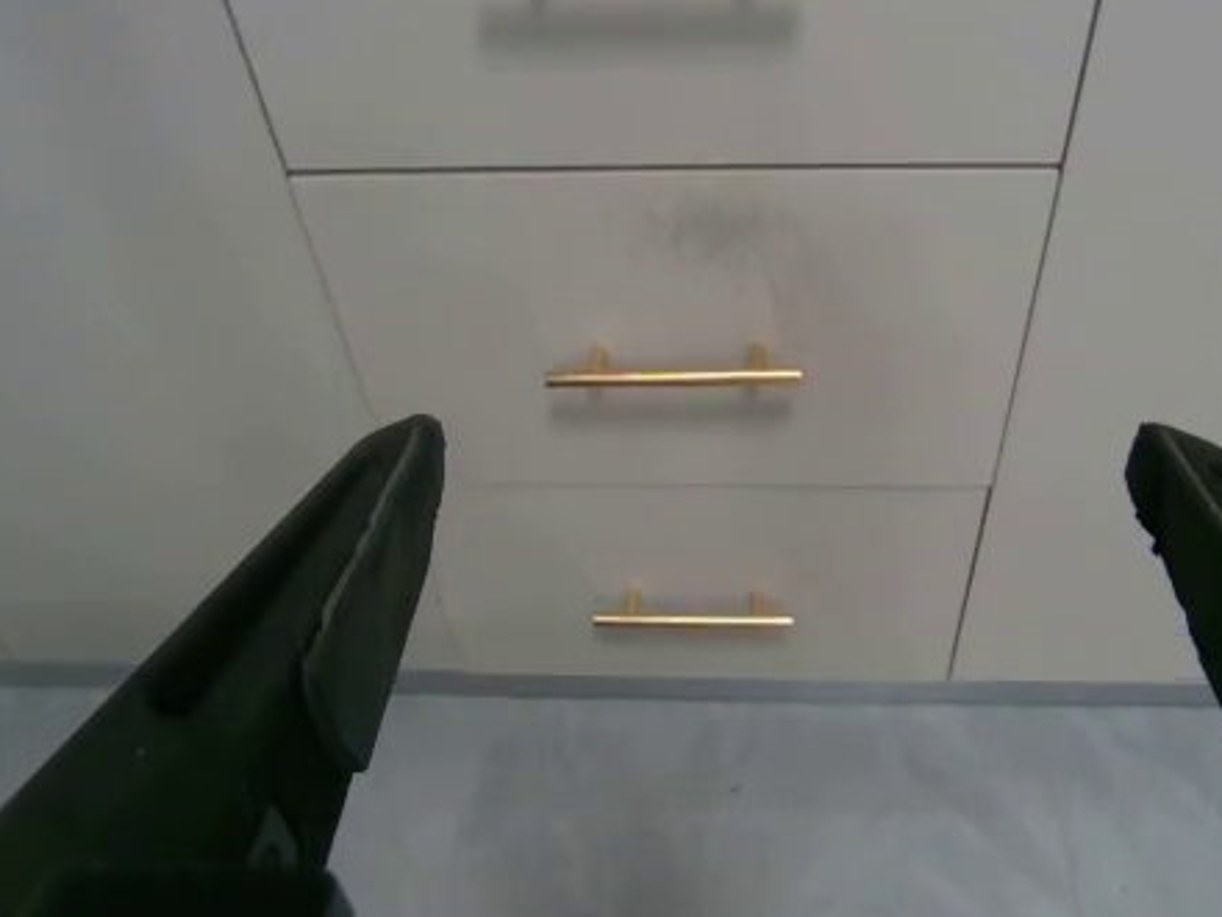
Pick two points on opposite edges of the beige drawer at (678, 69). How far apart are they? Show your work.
Physical size ≈ 41.9 cm
Opposite edges: (256, 69), (1078, 69)
Apparent size = 1078 - 256 = 822 px
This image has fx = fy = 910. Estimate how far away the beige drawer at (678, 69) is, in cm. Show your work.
Depth = focal length · physical size / apparent size = 910 · 41.9 / 822 = 46.4 cm
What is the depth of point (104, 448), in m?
0.651
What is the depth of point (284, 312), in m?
0.563
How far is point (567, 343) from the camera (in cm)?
57.8
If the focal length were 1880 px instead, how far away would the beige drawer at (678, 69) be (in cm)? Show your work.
Depth = focal length · physical size / apparent size = 1880 · 41.9 / 822 = 95.8 cm
